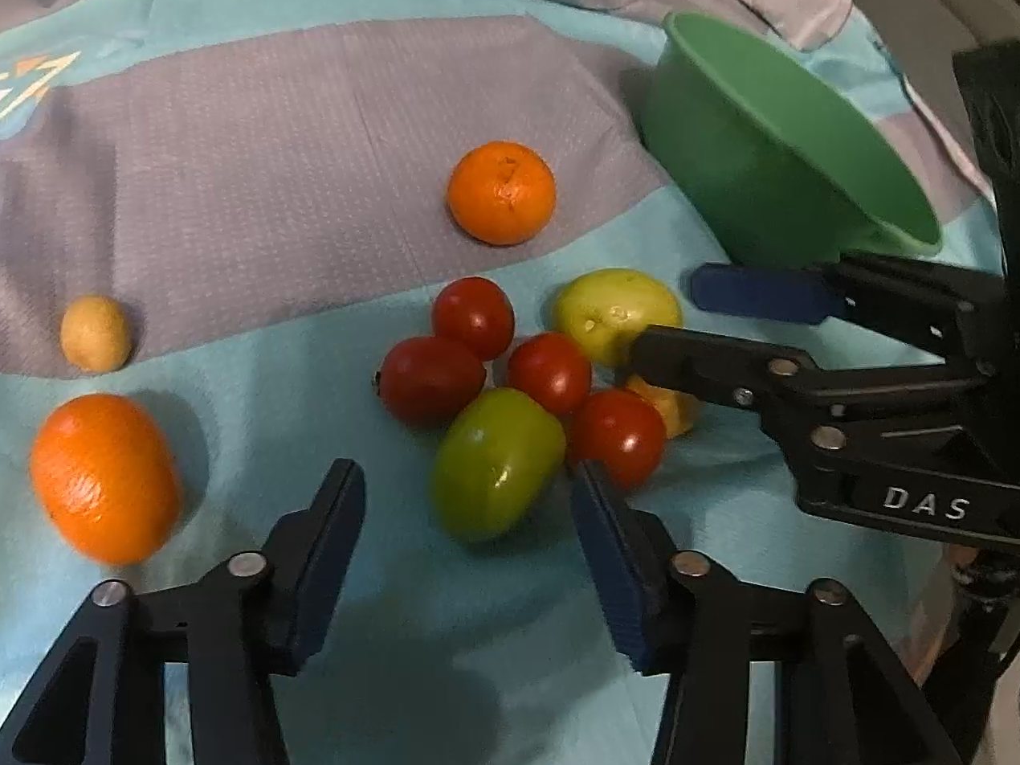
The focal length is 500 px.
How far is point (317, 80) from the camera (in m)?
0.212
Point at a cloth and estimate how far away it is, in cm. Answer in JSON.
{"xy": [88, 104], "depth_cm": 16.7}
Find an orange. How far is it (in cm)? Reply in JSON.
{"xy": [102, 466], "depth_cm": 8.9}
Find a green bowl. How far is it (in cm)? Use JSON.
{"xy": [793, 180], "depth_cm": 16.2}
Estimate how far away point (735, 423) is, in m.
0.154
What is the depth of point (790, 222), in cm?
17.8
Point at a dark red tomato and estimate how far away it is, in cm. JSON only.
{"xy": [472, 310], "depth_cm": 15.6}
